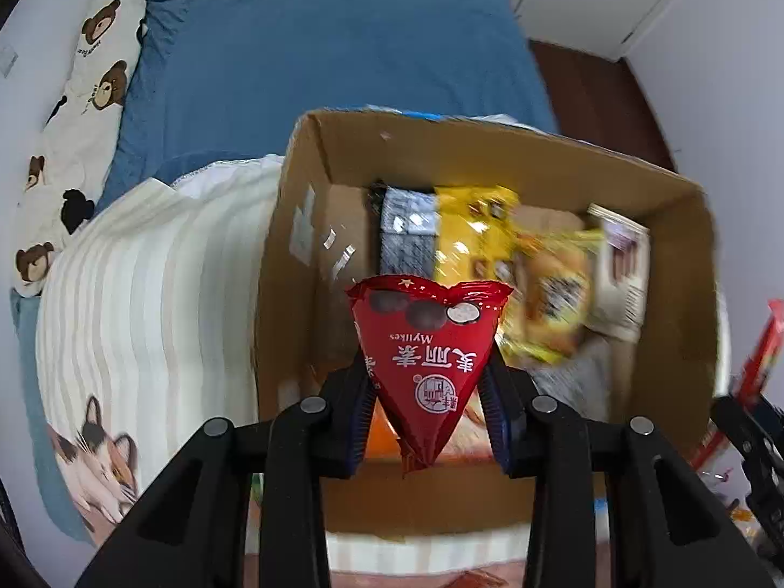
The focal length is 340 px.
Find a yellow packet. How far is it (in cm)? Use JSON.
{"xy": [475, 242], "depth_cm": 23.8}
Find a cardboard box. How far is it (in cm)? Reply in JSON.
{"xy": [319, 240], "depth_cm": 23.7}
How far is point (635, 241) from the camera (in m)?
0.260
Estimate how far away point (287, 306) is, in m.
0.183
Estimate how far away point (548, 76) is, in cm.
146.7
